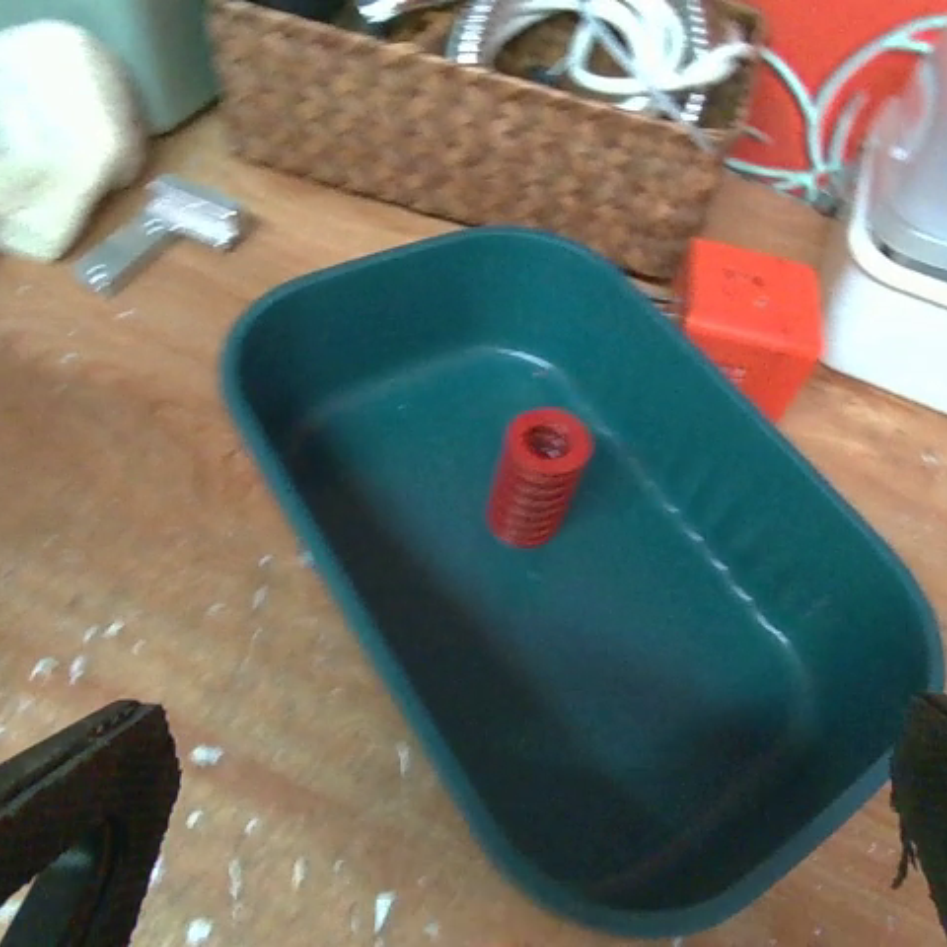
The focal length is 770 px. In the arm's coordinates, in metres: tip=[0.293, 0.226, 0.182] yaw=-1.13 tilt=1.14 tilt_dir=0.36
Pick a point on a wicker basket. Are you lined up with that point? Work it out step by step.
Wicker basket: pixel (381, 119)
Going straight down, the gripper lands at: (435, 922)
Gap right in the picture ~ -0.059 m
Gap up in the picture ~ 0.328 m
Picture right, in the arm's axes = (cos(yaw), sin(yaw)) = (cos(-1.13), sin(-1.13)) = (0.427, -0.904)
Picture up, in the arm's axes = (-sin(yaw), cos(yaw)) = (0.904, 0.427)
Move = gap right * picture right + gap up * picture up = -0.059 * (0.427, -0.904) + 0.328 * (0.904, 0.427) = (0.271, 0.193) m
Target = tip + move = (0.293, 0.226) + (0.271, 0.193) = (0.564, 0.419) m
Distance to move = sqrt(0.271**2 + 0.193**2) = 0.333 m
Lined up (within 0.02 m)? 0.333 >= 0.02, so no
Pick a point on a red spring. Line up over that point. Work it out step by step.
Red spring: pixel (547, 444)
Going straight down, the gripper lands at: (435, 922)
Gap right in the picture ~ 0.025 m
Gap up in the picture ~ 0.147 m
Picture right, in the arm's axes = (cos(yaw), sin(yaw)) = (cos(-1.13), sin(-1.13)) = (0.427, -0.904)
Picture up, in the arm's axes = (-sin(yaw), cos(yaw)) = (0.904, 0.427)
Move = gap right * picture right + gap up * picture up = 0.025 * (0.427, -0.904) + 0.147 * (0.904, 0.427) = (0.144, 0.040) m
Target = tip + move = (0.293, 0.226) + (0.144, 0.040) = (0.437, 0.266) m
Distance to move = sqrt(0.144**2 + 0.040**2) = 0.149 m
Lined up to begin with (within 0.02 m)? 0.149 >= 0.02, so no
